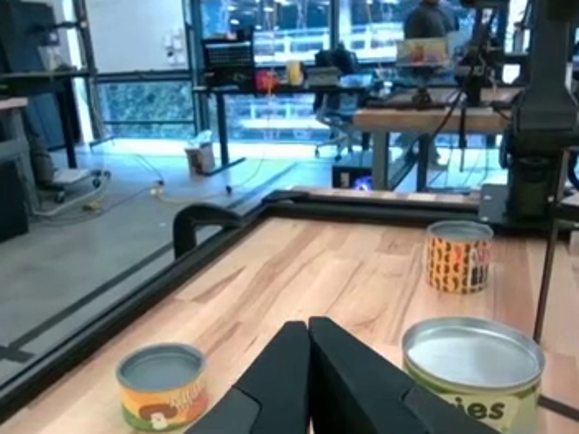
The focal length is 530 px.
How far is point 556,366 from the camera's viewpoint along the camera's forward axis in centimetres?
42.1

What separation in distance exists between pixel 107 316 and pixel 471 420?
1.507 feet

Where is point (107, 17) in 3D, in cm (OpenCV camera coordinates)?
(-159.9, -174.7, 465.1)

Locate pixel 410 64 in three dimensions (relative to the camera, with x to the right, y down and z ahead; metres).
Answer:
(0.521, -0.658, 2.382)

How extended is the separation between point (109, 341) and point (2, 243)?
9.992 ft

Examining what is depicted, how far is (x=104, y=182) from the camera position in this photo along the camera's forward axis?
4090mm

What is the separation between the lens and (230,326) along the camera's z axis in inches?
19.30

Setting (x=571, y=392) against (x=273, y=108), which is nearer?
(x=571, y=392)

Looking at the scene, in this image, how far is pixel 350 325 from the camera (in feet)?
1.610

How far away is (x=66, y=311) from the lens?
220.3cm

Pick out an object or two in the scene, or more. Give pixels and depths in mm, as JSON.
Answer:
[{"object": "small orange-labelled can", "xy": [163, 390], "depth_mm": 344}]

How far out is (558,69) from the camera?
2.131 ft

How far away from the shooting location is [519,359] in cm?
25.9

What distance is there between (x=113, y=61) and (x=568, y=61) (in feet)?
15.338

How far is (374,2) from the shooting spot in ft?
12.494

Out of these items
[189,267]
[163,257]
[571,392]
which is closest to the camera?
[571,392]

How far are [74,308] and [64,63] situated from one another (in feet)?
9.478

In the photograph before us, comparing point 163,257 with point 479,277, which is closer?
point 479,277
